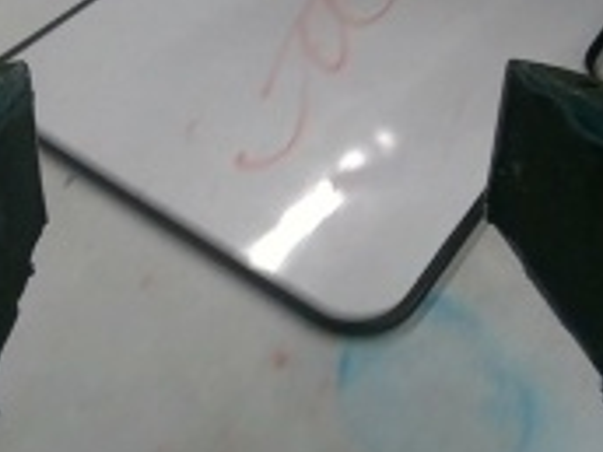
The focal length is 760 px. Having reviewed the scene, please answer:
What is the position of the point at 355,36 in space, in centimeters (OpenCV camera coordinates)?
(1.8, -6.5, 26.0)

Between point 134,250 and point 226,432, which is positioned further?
point 134,250

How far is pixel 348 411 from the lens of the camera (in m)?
0.181

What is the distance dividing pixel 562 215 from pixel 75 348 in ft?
0.415

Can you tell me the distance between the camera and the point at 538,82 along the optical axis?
10.6 centimetres

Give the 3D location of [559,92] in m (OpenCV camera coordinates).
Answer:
(0.034, -0.018, 0.103)

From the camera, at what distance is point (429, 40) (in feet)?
0.857

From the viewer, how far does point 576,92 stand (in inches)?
4.05

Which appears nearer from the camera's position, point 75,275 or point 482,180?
point 75,275

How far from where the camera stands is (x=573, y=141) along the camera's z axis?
9.8cm

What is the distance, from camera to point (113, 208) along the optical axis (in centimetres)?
21.3

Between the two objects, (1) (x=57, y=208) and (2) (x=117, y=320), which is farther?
(1) (x=57, y=208)

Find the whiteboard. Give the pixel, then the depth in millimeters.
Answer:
(187, 75), 244 millimeters

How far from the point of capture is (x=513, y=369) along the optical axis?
0.190 metres

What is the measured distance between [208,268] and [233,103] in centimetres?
6.1

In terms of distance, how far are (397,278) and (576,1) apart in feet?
0.471

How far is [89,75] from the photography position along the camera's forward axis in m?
0.242

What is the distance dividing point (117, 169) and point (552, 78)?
142 millimetres
